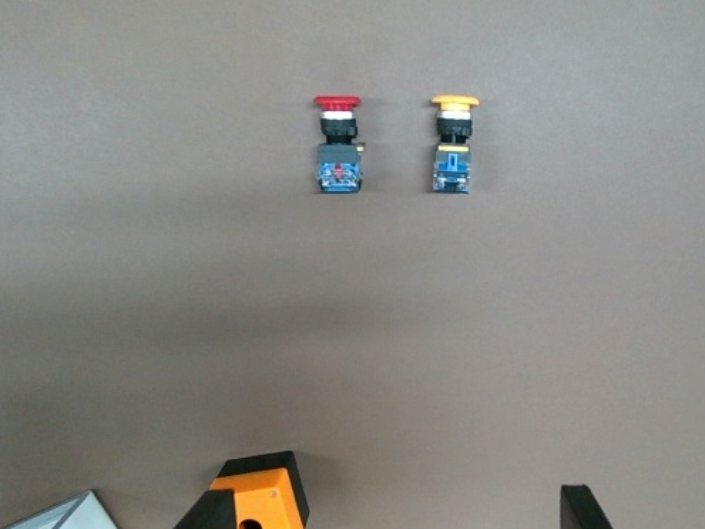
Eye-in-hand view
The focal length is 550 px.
Quick check: fingertips to the red-capped button at (x=332, y=101), along the approach axis, how far? (Unit: mm) Number only.
298
From the gripper's perspective, how far above or below its aim is the red-capped button at (x=332, y=101)? (Unit: mm) Number only. Use signs: + is up.
181
I'm aiming for the red-capped button at (x=332, y=101): left or right from here?
left
